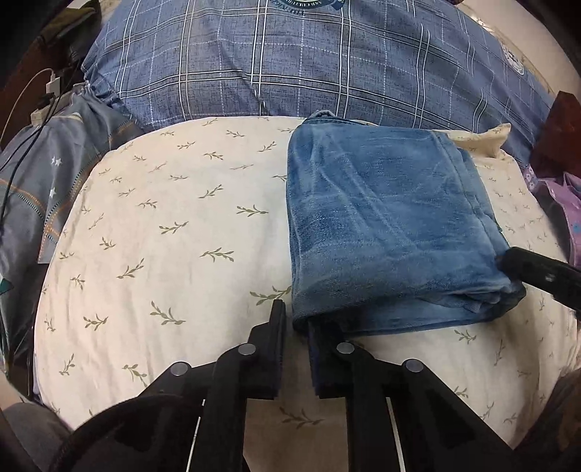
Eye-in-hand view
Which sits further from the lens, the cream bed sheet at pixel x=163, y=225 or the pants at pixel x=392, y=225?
the cream bed sheet
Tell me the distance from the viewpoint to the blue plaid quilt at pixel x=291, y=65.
around 0.306 metres
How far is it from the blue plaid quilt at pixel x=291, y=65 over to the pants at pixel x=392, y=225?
around 0.370 metres
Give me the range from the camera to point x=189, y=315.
around 0.130 metres
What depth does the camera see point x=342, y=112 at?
around 0.359 metres
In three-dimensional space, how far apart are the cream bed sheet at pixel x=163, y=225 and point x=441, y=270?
around 0.210 metres
